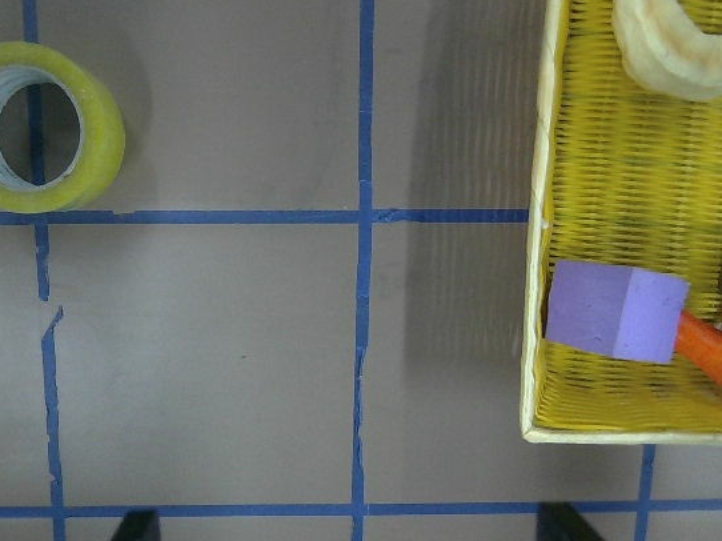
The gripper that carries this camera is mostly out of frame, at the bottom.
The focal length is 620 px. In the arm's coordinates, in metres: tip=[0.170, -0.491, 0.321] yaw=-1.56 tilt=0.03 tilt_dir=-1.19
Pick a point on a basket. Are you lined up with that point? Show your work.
Basket: pixel (629, 156)
Where the gripper would land: (307, 333)
Gap right in the image: about 0.239 m
Gap up in the image: about 0.126 m
Image right, in the arm's axes = (cos(yaw), sin(yaw)) = (cos(-1.56), sin(-1.56)) = (0.011, -1.000)
Image up, in the arm's axes = (-sin(yaw), cos(yaw)) = (1.000, 0.011)
Move = gap right * image right + gap up * image up = 0.239 * (0.011, -1.000) + 0.126 * (1.000, 0.011) = (0.129, -0.238) m
Target = tip + move = (0.170, -0.491) + (0.129, -0.238) = (0.299, -0.729) m
Distance to move = sqrt(0.129^2 + (-0.238)^2) = 0.271 m
Lined up (within 0.02 m)? 0.271 >= 0.02, so no
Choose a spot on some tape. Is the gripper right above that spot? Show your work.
Tape: pixel (4, 68)
Where the gripper would land: (307, 333)
Gap right in the image: about -0.194 m
Gap up in the image: about 0.188 m
Image right, in the arm's axes = (cos(yaw), sin(yaw)) = (cos(-1.56), sin(-1.56)) = (0.011, -1.000)
Image up, in the arm's axes = (-sin(yaw), cos(yaw)) = (1.000, 0.011)
Move = gap right * image right + gap up * image up = -0.194 * (0.011, -1.000) + 0.188 * (1.000, 0.011) = (0.186, 0.196) m
Target = tip + move = (0.170, -0.491) + (0.186, 0.196) = (0.356, -0.295) m
Distance to move = sqrt(0.186^2 + 0.196^2) = 0.270 m
Lined up (within 0.02 m)? 0.270 >= 0.02, so no
